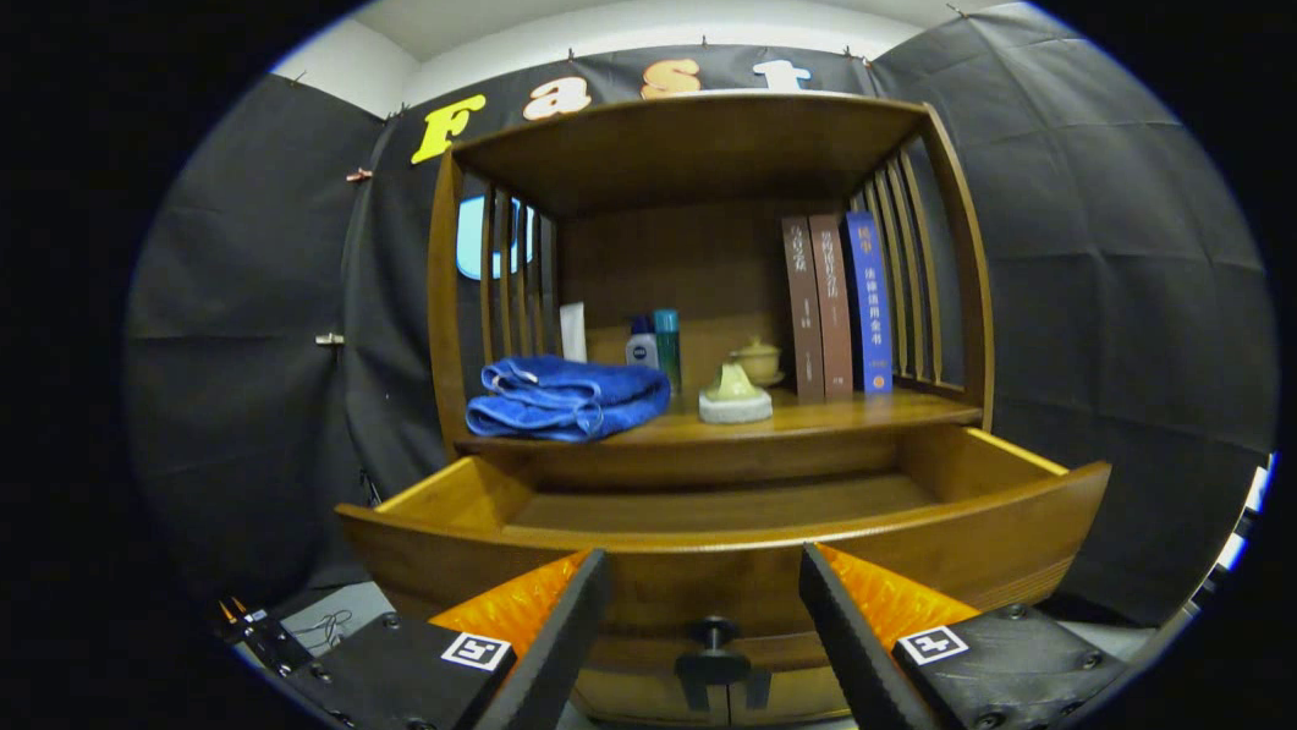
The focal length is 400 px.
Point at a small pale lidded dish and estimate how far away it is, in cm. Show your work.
Location: (735, 396)
Endpoints: (701, 391), (764, 391)
Size in the image = 764 - 701 = 63 px
Actual size ≈ 6.5 cm
Depth = focal length × actual size / size in the image = 400 × 6.5 / 63 = 41.3 cm
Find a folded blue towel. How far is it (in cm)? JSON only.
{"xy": [567, 396], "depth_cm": 37.4}
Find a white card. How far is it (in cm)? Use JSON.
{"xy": [573, 330], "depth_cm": 60.0}
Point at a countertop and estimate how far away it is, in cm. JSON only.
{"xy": [844, 416], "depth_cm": 37.0}
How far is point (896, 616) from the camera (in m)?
0.082
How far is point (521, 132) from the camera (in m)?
0.309
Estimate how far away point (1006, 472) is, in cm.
24.4
